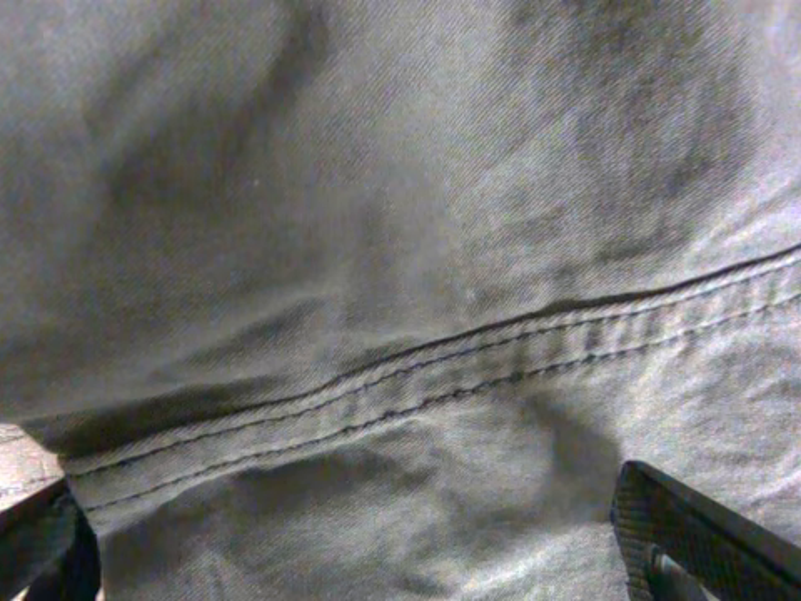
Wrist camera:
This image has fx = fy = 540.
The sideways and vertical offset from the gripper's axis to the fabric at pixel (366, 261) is 0.001 m to the right and 0.037 m up.
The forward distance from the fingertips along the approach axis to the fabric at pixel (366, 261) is 0.017 m.
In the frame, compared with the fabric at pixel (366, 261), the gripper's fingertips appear lower.
